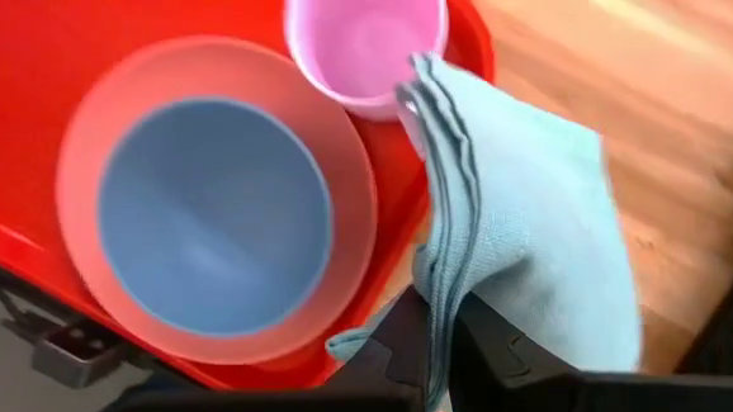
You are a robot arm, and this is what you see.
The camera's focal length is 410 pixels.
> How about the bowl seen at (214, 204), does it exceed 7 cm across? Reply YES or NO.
YES
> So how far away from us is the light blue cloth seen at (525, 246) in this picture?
10.5 cm or so.
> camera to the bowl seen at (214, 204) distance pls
Around 31.9 cm.
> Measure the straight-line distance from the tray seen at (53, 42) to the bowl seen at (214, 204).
~19.0 cm
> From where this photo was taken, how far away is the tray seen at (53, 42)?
It's roughly 32.9 cm from the lens.
